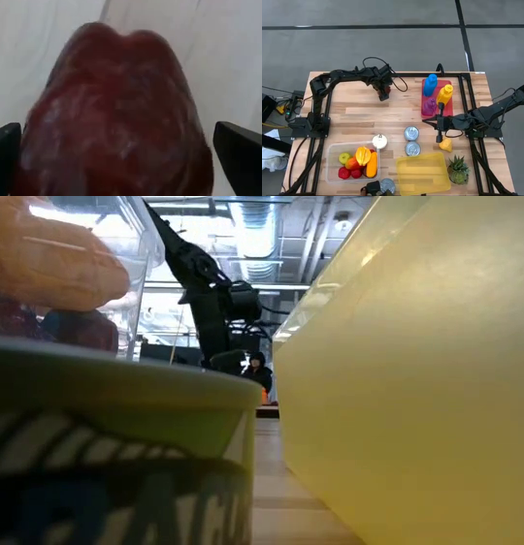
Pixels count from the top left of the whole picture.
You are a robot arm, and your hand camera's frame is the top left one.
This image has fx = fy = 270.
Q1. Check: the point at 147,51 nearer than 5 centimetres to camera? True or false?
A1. False.

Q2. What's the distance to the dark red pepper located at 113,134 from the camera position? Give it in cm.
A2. 7.2 centimetres.

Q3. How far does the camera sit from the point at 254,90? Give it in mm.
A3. 138 millimetres.

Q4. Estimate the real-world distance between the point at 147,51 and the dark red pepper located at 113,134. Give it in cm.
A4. 3.0 centimetres.

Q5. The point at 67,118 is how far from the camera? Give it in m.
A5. 0.073 metres.

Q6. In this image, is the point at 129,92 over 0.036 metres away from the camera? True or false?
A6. True.

